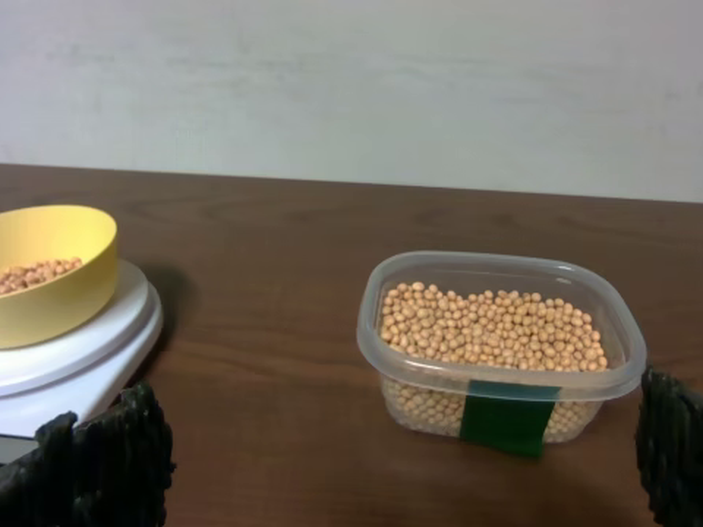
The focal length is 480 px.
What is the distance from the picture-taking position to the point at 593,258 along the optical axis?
18.00 inches

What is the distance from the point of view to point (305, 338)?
1.202ft

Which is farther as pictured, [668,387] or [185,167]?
[185,167]

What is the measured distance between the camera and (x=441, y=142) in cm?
58.0

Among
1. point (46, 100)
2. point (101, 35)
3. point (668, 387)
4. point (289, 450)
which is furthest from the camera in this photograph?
point (46, 100)

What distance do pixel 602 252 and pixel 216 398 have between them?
0.39 meters

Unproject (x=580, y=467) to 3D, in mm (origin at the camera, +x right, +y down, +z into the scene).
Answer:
(133, 119, 264)

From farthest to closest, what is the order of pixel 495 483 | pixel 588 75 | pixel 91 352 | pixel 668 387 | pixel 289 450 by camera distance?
pixel 588 75 > pixel 91 352 > pixel 289 450 > pixel 495 483 > pixel 668 387

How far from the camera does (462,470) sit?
0.27 meters

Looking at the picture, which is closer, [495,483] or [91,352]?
[495,483]

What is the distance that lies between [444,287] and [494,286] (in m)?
0.04

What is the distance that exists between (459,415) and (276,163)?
0.45m

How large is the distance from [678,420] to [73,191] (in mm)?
667

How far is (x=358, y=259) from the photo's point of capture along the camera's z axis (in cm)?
46.1

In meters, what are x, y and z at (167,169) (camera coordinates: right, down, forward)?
(-0.241, -0.125, 0.646)

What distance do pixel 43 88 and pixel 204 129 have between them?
199mm

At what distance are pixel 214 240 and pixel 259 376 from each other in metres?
0.21

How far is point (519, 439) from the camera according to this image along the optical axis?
0.27 meters

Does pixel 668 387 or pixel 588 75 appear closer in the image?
pixel 668 387

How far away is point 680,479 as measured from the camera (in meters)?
0.08

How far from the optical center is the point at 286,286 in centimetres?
42.6

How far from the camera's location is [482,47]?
51.7cm

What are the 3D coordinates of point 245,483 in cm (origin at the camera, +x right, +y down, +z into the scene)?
(-5.8, 12.1, 26.7)
